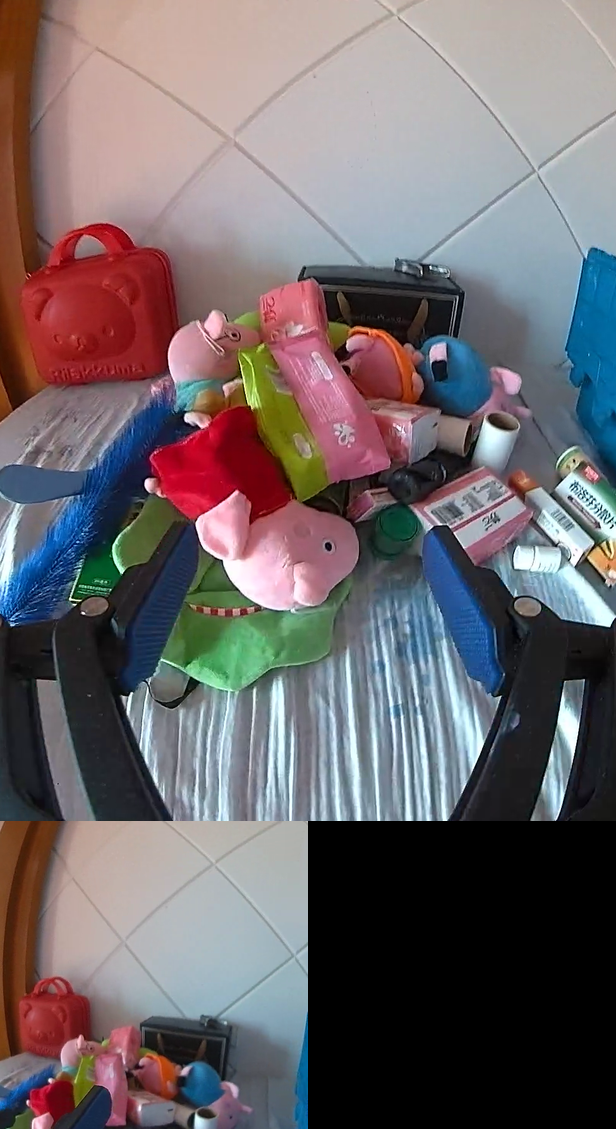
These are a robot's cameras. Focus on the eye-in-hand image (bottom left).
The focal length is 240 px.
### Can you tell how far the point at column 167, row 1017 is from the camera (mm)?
761 millimeters

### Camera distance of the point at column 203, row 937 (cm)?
75.6 centimeters

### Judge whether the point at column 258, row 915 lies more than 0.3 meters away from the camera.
yes

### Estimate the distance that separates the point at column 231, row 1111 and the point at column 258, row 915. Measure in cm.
59.0 centimeters

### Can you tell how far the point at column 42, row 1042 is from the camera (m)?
0.789 meters

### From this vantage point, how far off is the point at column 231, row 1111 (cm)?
42.8 centimeters

